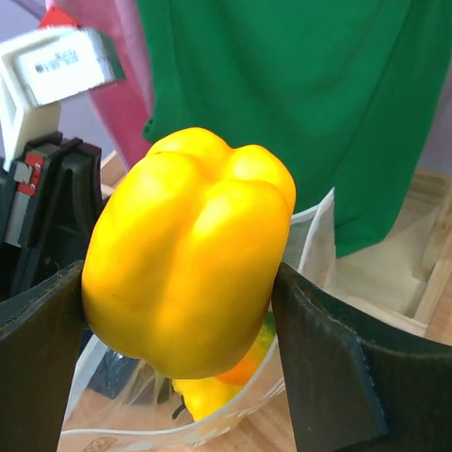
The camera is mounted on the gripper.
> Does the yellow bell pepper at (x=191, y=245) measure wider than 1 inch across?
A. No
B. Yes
B
